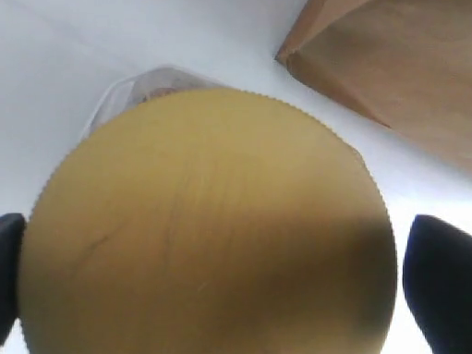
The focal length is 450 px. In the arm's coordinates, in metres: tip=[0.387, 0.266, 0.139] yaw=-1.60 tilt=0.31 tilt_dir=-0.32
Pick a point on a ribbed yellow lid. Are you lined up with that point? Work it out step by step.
Ribbed yellow lid: at (208, 246)
Spot straight below the gripper: (217, 271)
Gap right in the picture ≈ -0.003 m
Gap up in the picture ≈ 0.009 m
Picture right, in the arm's axes = (cos(yaw), sin(yaw)) = (cos(-1.60), sin(-1.60)) = (-0.029, -1.000)
Picture up, in the arm's axes = (-sin(yaw), cos(yaw)) = (1.000, -0.029)
Move = gap right × picture right + gap up × picture up = -0.003 × (-0.029, -1.000) + 0.009 × (1.000, -0.029) = (0.009, 0.003) m
Target = tip + move = (0.387, 0.266) + (0.009, 0.003) = (0.396, 0.269) m
Length of the move = √(0.009² + 0.003²) = 0.009 m
Lined up (within 0.02 m)? 0.009 < 0.02, so yes
